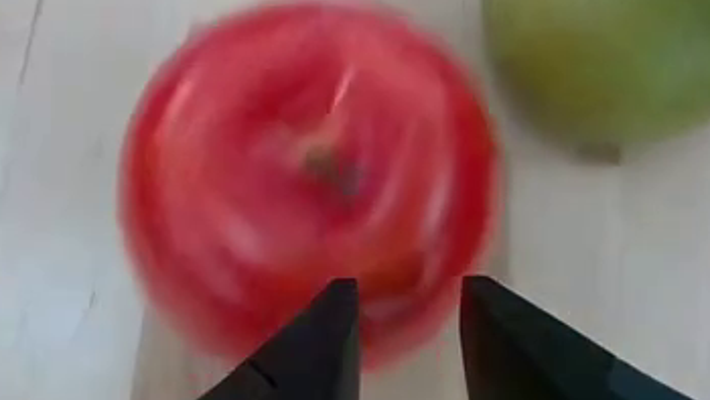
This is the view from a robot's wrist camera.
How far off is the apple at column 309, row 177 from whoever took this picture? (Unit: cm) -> approx. 12.1 cm
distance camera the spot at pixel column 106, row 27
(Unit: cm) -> approx. 18.8 cm
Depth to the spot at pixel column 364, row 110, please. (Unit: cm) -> approx. 12.3 cm
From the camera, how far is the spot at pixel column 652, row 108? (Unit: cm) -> approx. 16.0 cm
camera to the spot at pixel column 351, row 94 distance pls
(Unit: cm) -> approx. 12.3 cm
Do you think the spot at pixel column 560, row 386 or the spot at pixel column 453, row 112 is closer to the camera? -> the spot at pixel column 560, row 386
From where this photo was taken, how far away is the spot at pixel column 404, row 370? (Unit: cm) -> approx. 18.3 cm
